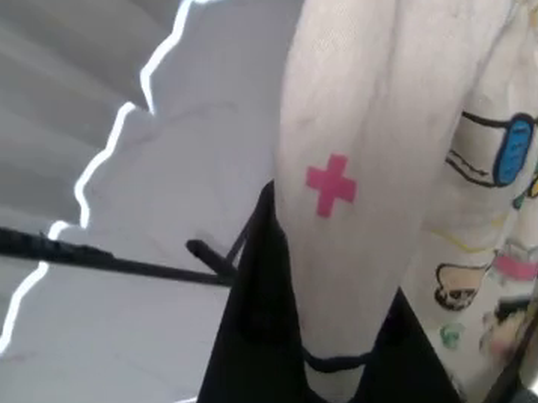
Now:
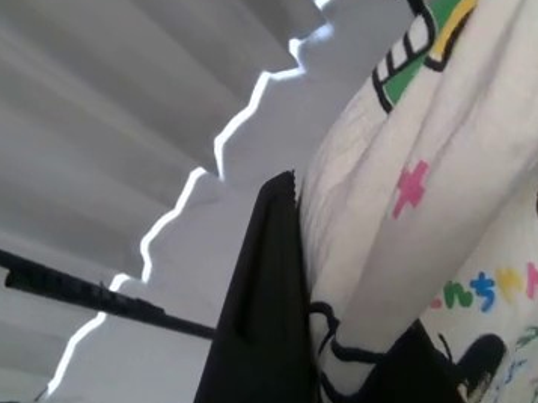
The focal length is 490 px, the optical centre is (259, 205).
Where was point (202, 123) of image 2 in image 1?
[126, 55]
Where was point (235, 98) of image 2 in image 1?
[158, 26]
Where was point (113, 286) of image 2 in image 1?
[52, 234]
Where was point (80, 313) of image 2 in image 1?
[20, 266]
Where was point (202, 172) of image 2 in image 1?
[131, 108]
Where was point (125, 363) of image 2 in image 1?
[76, 311]
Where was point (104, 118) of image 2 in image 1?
[16, 57]
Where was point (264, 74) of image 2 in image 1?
out of view
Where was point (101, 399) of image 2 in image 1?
[56, 350]
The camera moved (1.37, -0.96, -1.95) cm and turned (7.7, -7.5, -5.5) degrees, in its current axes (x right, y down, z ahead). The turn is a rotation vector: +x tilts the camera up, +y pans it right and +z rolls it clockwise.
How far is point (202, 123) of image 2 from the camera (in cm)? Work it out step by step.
Match in image 1: (126, 55)
Lens distortion: small
Corrected for the turn = (126, 55) rotated by (-7.7, 7.5, 5.5) degrees = (207, 119)
Shift in x = 207 - 202 = 5 px, too small to triangulate
Depth: about 155.5 cm
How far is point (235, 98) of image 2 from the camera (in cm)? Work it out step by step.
Match in image 1: (158, 26)
Lens distortion: small
Corrected for the turn = (158, 26) rotated by (-7.7, 7.5, 5.5) degrees = (240, 94)
Shift in x = 240 - 235 = 5 px, too small to triangulate
Depth: about 158.1 cm
